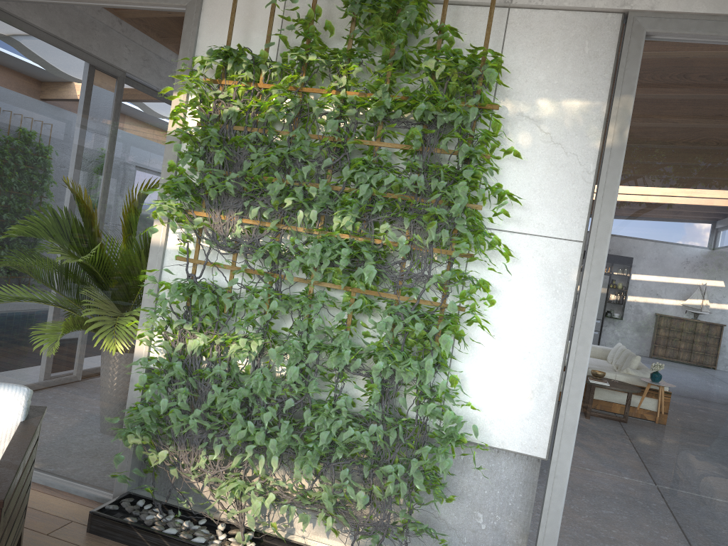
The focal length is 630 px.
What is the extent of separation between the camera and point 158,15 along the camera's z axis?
10.6ft

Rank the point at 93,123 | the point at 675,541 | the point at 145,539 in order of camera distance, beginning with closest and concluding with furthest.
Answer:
1. the point at 675,541
2. the point at 145,539
3. the point at 93,123

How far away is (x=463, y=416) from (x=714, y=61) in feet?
5.81

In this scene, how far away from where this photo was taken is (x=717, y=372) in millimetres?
2539

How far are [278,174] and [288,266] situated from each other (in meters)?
0.41

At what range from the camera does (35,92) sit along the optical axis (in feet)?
11.3

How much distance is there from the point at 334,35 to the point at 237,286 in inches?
50.6

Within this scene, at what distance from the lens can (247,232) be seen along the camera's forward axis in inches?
116

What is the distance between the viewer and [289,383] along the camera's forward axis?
2855 mm

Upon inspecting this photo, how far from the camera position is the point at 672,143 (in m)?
2.59

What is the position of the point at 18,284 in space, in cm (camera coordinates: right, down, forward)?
(-190, 6, 346)

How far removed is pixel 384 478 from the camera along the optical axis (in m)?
2.73

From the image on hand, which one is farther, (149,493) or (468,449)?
(149,493)

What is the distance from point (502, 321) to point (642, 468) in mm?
822

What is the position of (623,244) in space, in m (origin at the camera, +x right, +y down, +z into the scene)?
(1.09, -0.12, 2.64)

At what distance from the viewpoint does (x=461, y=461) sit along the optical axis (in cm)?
286

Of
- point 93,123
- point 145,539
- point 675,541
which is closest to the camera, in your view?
point 675,541

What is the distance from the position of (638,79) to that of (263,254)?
1779 mm

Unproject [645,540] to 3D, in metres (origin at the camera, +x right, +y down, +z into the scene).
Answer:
(1.16, 1.11, 2.60)

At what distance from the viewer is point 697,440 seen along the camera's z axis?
8.39 feet

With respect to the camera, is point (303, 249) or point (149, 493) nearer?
point (303, 249)

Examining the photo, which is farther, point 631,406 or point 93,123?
point 93,123

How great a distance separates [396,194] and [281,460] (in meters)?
1.31
